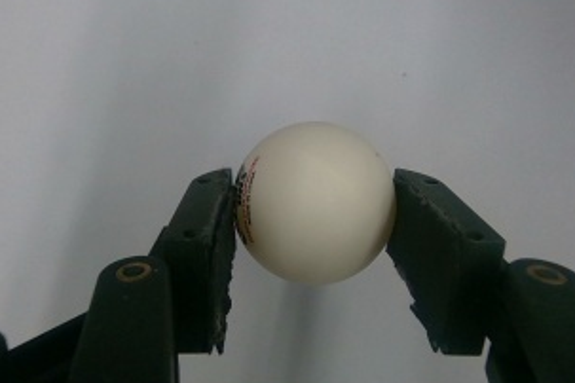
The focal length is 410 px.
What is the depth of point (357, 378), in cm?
14.4
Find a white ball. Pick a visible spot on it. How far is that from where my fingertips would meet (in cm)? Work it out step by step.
Where the fingertips would meet: pixel (312, 203), depth: about 11.4 cm
White ball: pixel (314, 200), depth: about 7.7 cm
Forward = object depth - fingertip depth = 7.7 - 11.4 = -3.7 cm
Right of the fingertips: about -0.3 cm
Down from the fingertips: about -0.3 cm
Straight-line distance = sqrt(forward^2 + right^2 + down^2) = sqrt((-3.7)^2 + (-0.3)^2 + (-0.3)^2) = 3.7 cm
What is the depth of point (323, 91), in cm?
16.5
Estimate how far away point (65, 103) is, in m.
0.175
